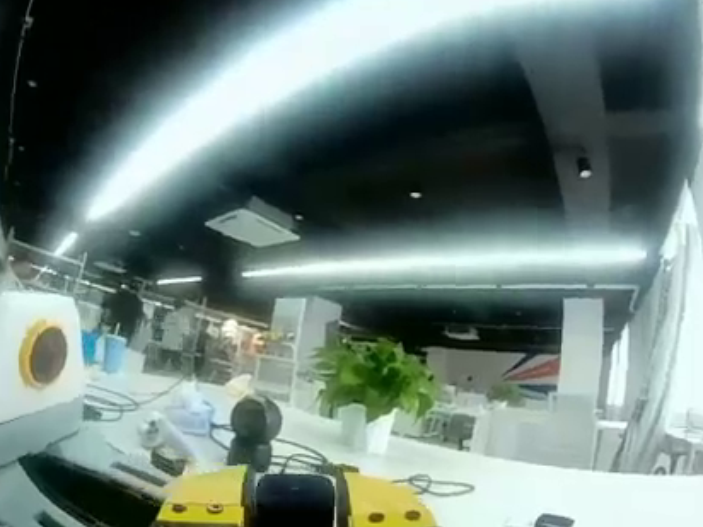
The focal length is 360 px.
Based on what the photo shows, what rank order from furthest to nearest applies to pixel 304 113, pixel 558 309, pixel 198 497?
1. pixel 558 309
2. pixel 304 113
3. pixel 198 497

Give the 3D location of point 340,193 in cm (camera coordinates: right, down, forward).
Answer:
(-10.1, -69.3, 353.4)

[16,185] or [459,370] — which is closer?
[16,185]

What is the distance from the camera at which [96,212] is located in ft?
12.92

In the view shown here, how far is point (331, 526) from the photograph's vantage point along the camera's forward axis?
80mm

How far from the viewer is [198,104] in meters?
2.18

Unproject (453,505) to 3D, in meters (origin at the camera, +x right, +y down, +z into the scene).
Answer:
(0.190, 0.409, 0.504)

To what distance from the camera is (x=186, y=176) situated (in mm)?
3428

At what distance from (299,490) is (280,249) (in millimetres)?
5019

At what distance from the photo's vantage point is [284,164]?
316.8 cm

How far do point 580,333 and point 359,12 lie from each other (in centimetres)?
497.7

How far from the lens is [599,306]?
4.42 meters

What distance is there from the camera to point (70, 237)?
4.03 meters

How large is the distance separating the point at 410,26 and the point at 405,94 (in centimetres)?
76.6

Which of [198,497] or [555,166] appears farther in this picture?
[555,166]

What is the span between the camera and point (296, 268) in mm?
5057

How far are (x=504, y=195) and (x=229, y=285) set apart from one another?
3739mm
